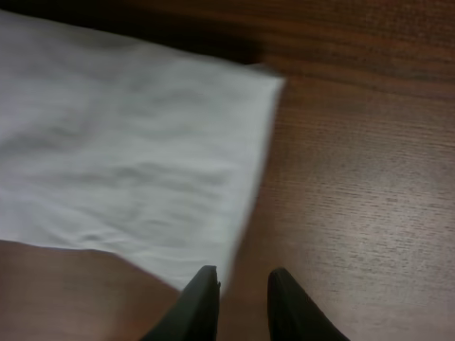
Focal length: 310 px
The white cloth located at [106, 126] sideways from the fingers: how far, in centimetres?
9.1 cm left.
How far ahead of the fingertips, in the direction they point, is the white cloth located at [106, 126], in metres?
It's 0.125 m.
